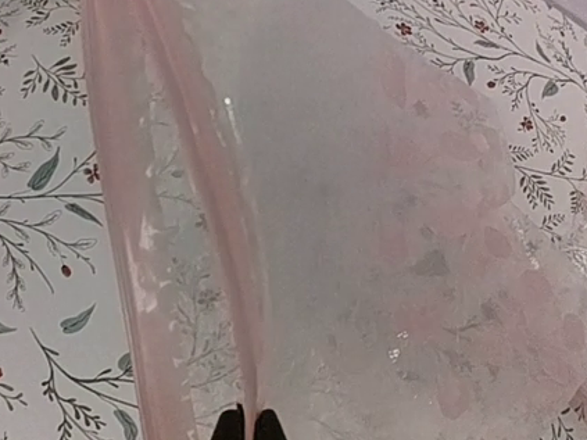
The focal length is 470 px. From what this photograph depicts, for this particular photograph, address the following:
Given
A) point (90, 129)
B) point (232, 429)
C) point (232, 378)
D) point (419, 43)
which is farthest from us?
point (419, 43)

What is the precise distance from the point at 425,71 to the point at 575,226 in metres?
0.19

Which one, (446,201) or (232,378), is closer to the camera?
(232,378)

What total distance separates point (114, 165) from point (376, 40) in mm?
236

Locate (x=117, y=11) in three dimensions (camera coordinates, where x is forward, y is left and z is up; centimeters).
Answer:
(33.4, 13.9, 16.6)

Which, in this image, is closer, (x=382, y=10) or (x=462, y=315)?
(x=462, y=315)

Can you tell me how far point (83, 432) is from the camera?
25.1 centimetres

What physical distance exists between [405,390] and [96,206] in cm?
23.8

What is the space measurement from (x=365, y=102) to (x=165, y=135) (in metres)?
0.15

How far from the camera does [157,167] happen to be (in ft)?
1.02

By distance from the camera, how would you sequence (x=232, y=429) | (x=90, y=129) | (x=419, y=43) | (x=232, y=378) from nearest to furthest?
(x=232, y=429) < (x=232, y=378) < (x=90, y=129) < (x=419, y=43)

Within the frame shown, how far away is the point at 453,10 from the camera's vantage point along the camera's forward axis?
0.41 metres

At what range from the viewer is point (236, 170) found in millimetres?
321

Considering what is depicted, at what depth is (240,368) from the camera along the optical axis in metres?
0.28

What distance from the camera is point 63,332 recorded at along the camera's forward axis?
0.27 metres

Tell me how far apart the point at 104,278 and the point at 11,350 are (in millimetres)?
79

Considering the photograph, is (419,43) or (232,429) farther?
(419,43)

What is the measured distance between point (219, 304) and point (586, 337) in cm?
29.7

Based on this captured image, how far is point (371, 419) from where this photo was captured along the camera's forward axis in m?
0.29

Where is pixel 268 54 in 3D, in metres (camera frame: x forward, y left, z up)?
(0.357, 0.018, 0.130)

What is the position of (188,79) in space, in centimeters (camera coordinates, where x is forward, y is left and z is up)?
(33.5, 7.8, 10.4)

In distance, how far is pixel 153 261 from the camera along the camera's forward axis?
0.957 ft

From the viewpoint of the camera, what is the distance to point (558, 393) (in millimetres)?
318
